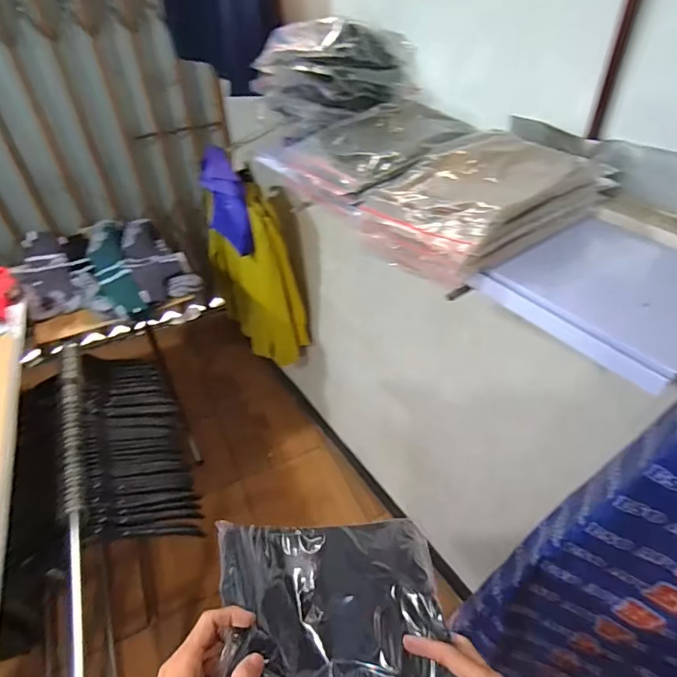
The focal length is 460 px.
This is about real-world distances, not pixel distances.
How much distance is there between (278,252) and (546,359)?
0.924 metres

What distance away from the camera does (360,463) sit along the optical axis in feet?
5.953

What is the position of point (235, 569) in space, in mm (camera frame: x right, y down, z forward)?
(-116, 260, 508)

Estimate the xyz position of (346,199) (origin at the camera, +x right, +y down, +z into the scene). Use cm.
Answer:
(1.5, -27.8, 91.7)

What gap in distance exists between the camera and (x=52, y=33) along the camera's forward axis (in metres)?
1.786

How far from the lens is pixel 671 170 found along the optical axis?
0.779 meters

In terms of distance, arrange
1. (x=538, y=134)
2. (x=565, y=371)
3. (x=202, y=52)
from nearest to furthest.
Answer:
(x=538, y=134), (x=565, y=371), (x=202, y=52)

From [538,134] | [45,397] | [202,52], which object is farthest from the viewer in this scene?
[202,52]

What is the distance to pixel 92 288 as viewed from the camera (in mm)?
1303

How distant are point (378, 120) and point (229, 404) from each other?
4.789ft

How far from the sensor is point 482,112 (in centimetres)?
105.0

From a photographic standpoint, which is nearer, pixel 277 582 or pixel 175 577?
pixel 277 582

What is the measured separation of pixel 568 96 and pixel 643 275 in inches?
14.42

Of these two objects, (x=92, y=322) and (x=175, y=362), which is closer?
(x=92, y=322)

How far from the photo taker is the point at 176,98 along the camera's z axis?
83.03 inches

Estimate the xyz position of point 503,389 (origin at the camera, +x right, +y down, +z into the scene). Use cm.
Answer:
(45.0, 14.1, 124.1)

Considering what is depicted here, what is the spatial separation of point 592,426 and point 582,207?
19.98 inches

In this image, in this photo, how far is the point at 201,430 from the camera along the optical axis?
2.054 metres

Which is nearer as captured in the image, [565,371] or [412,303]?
[565,371]

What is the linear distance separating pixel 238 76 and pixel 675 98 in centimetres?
106.6

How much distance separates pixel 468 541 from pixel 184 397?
4.550 feet

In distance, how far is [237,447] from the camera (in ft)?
6.572

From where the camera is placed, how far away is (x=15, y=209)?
207.6 centimetres
